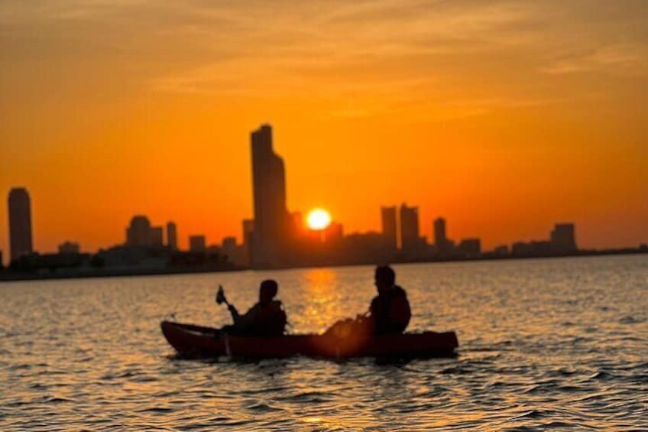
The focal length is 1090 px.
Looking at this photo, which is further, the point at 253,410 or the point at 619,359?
the point at 619,359

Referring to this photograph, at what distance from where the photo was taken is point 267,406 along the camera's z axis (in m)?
20.9

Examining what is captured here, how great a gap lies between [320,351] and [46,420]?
420 inches

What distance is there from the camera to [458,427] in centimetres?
1714

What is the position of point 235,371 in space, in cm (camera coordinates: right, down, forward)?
(-223, 392, 2756)

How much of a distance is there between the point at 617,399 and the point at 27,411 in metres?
11.1

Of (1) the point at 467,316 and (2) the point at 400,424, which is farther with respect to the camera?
(1) the point at 467,316

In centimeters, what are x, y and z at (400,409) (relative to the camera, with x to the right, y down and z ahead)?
(137, 349, 1973)

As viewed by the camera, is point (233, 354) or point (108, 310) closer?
point (233, 354)

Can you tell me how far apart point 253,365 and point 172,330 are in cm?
546

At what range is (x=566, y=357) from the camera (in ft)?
92.5

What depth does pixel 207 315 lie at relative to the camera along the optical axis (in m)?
63.8

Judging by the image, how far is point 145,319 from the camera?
59.1 meters

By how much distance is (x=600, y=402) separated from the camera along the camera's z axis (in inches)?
767

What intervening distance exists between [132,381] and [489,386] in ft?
28.2

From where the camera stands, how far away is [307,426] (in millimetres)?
17922

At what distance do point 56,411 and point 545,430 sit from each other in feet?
31.1

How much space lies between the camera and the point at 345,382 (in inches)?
955

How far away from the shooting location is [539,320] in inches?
1758

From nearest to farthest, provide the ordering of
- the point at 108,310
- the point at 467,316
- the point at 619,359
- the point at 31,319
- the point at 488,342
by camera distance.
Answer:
the point at 619,359
the point at 488,342
the point at 467,316
the point at 31,319
the point at 108,310

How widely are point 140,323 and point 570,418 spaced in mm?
39364

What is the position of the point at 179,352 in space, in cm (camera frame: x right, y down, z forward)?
(-431, 407, 3266)

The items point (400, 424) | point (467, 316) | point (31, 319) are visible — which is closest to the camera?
point (400, 424)
